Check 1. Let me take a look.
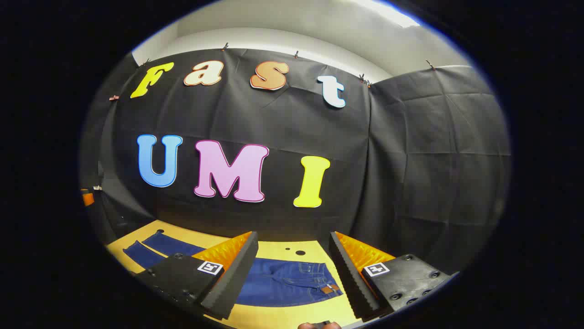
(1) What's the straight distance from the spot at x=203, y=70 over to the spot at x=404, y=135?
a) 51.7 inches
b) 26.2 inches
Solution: a
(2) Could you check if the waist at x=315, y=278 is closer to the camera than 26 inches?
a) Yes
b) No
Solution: a
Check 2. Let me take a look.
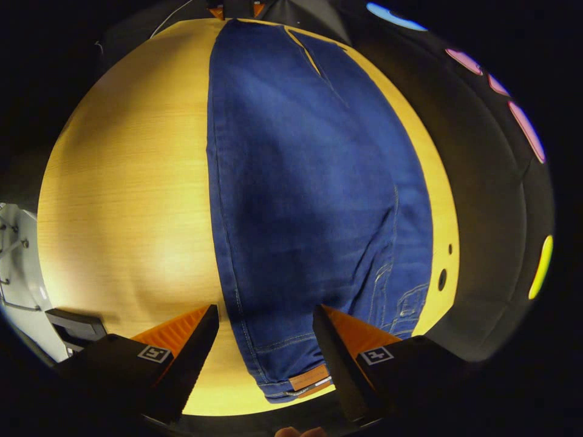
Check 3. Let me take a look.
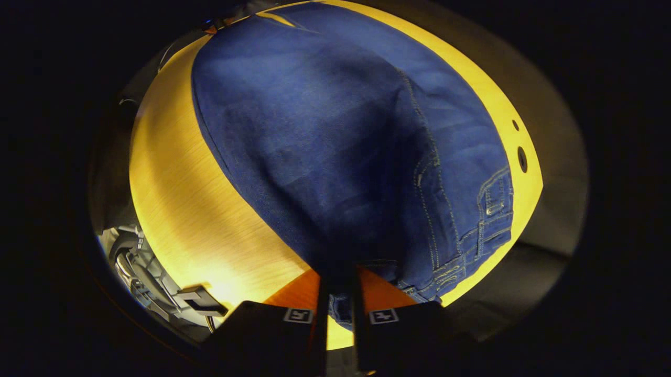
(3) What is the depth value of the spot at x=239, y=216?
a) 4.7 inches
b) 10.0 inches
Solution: a
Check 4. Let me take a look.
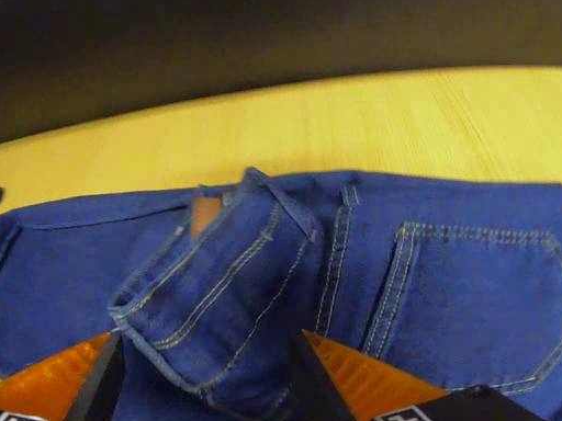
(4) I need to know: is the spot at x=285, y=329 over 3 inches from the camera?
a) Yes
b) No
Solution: a
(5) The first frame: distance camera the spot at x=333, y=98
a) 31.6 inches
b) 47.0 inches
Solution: a
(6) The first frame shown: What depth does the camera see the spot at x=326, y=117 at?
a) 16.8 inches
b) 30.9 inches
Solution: b
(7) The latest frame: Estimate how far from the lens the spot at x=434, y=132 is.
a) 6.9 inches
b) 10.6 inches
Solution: b
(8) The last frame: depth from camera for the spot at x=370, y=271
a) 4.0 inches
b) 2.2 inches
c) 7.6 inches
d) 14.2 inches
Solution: c
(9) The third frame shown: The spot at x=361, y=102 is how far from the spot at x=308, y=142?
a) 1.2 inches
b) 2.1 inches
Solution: b
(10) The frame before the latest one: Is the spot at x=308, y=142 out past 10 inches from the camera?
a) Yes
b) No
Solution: b
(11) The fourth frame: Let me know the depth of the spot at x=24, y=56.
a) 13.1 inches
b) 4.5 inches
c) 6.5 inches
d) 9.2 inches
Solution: d
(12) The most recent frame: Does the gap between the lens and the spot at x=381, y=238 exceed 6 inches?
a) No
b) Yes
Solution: b
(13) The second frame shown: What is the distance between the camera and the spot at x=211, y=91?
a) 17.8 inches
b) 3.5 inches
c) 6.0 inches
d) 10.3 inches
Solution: c
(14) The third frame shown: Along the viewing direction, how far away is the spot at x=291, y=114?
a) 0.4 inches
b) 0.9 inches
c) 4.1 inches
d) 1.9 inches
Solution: c
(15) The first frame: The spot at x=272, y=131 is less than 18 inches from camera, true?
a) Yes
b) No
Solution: b
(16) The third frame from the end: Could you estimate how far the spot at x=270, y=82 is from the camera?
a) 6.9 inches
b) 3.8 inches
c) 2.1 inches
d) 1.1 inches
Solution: a
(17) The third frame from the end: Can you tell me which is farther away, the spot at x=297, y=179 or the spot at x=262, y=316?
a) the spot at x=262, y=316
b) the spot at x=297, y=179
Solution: b
